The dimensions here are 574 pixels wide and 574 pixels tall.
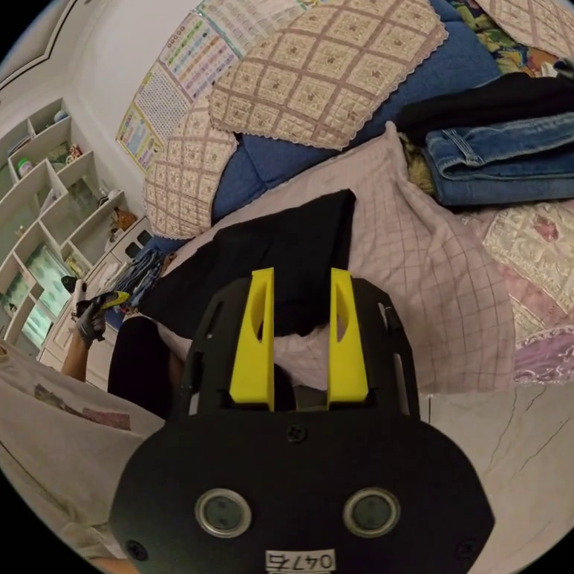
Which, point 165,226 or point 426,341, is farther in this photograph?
point 165,226

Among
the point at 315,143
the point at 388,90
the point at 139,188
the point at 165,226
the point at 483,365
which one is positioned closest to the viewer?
the point at 483,365

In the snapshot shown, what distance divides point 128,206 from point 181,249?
1.242 meters

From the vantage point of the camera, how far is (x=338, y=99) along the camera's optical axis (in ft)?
1.598

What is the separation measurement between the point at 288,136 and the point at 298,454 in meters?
0.829

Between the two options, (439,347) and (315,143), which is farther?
(315,143)

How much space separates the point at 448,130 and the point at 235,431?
33.4 centimetres

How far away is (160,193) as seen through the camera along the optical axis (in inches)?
46.12

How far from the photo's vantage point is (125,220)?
5.588ft

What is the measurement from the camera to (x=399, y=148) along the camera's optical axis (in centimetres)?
31.2

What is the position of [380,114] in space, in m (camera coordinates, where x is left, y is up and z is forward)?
(-0.280, 0.532, 0.468)

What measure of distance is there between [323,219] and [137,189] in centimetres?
223.7

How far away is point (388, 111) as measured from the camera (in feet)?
1.465

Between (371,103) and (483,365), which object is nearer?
(483,365)

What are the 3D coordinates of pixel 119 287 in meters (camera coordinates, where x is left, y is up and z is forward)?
(0.940, -0.020, 0.965)

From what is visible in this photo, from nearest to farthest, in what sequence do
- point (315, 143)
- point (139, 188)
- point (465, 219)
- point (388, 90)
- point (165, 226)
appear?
point (465, 219) → point (388, 90) → point (315, 143) → point (165, 226) → point (139, 188)

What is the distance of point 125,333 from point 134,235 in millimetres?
1605

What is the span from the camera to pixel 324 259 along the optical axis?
267 mm

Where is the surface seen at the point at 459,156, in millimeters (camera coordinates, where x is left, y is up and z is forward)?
(-184, 139, 148)

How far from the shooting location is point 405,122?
199 millimetres

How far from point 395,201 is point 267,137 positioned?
0.649 metres

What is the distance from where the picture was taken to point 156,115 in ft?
3.680

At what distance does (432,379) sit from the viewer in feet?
0.653
